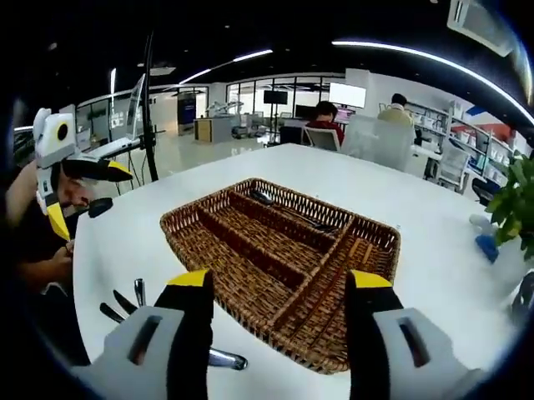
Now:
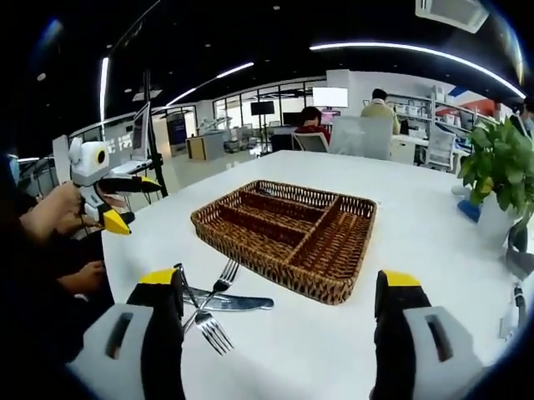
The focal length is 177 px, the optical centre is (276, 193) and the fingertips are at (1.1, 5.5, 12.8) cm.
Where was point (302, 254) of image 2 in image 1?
[295, 304]
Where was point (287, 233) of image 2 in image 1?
[279, 268]
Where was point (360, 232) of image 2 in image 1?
[374, 271]
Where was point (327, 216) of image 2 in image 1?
[337, 247]
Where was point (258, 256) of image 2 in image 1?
[231, 304]
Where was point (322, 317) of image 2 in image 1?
[308, 388]
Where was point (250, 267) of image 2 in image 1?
[222, 306]
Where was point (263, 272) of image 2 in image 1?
[238, 319]
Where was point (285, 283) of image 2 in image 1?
[266, 341]
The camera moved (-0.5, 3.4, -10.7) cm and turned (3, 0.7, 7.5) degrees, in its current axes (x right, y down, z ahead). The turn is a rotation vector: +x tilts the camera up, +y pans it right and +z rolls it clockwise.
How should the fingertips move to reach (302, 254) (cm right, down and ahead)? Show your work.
Same point in image 1: (295, 304)
Lens distortion: too large to triangulate
Depth by eye ≈ 27.2 cm
Right of the camera ≈ 4.2 cm
Down from the camera ≈ 9.9 cm
From the fingertips = (right, down, depth) − fingertips = (4.2, 9.9, 27.2) − (1.1, 5.5, 12.8) = (3.1, 4.4, 14.4) cm
Between the fingers? no
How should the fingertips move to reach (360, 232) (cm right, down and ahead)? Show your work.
Same point in image 1: (374, 271)
Lens distortion: too large to triangulate
Depth by eye ≈ 33.5 cm
Right of the camera ≈ 17.6 cm
Down from the camera ≈ 8.3 cm
From the fingertips = (right, down, depth) − fingertips = (17.6, 8.3, 33.5) − (1.1, 5.5, 12.8) = (16.5, 2.8, 20.7) cm
Between the fingers? no
